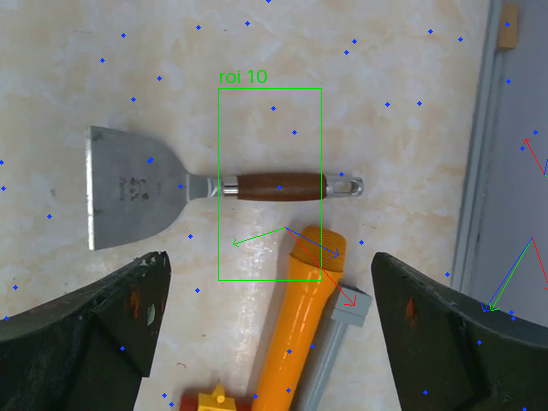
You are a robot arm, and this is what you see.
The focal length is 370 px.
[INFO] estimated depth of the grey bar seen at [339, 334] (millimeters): 332
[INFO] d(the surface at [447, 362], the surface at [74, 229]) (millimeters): 296
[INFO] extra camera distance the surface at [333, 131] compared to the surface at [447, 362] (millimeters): 260
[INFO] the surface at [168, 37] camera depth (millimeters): 306
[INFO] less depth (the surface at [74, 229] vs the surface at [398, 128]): surface at [74, 229]
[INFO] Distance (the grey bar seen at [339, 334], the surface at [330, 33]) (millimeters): 272
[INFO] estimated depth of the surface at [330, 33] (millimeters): 336
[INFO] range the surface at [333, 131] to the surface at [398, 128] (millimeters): 67
